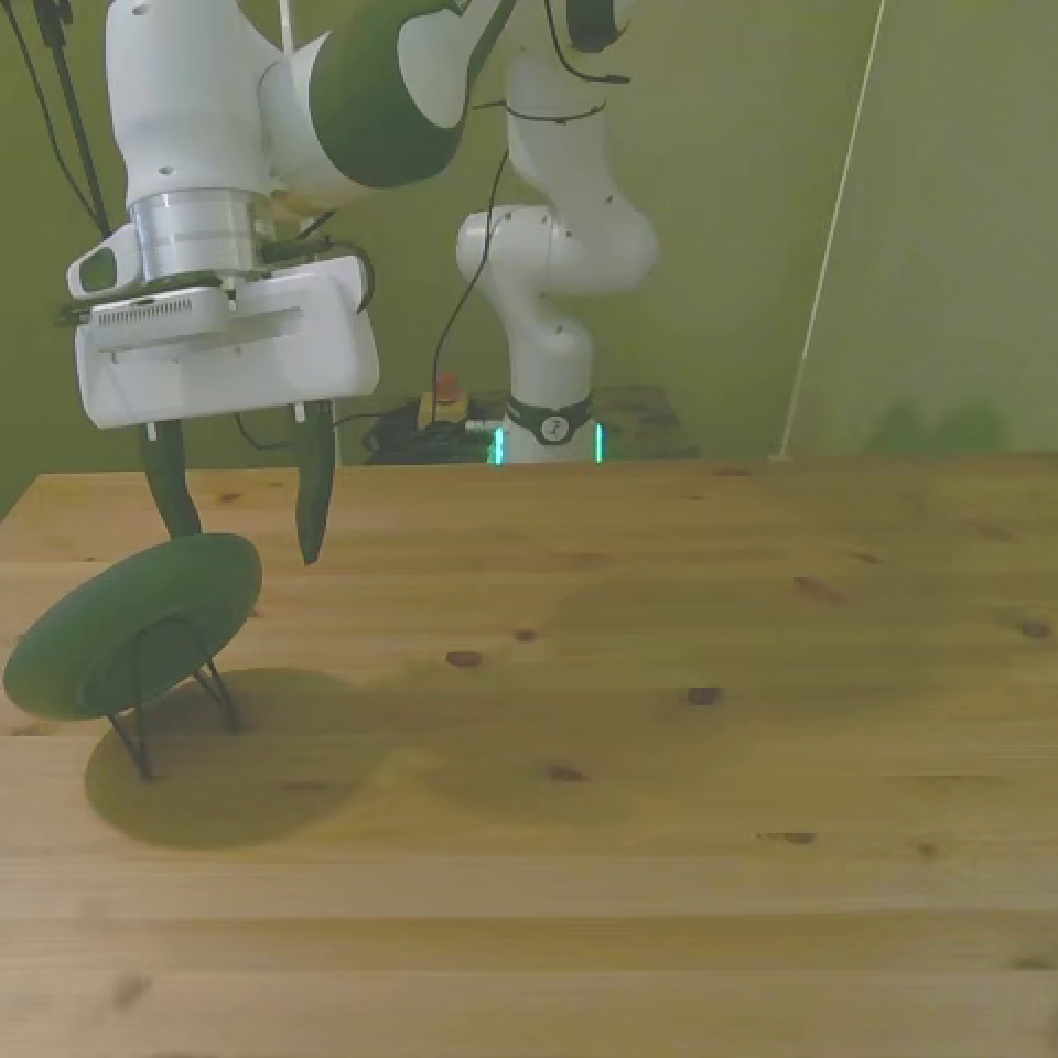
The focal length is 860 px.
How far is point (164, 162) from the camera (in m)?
0.483
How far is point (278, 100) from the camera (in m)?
0.518
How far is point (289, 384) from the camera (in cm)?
50.5
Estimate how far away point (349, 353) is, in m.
0.490
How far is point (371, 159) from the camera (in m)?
0.499
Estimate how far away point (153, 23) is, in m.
0.471
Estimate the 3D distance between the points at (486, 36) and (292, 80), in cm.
13.7
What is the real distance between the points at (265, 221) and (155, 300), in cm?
8.4
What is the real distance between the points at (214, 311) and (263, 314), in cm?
3.2
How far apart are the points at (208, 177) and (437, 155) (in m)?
0.135
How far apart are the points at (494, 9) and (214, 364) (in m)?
0.306
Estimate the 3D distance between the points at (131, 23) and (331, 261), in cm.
16.6
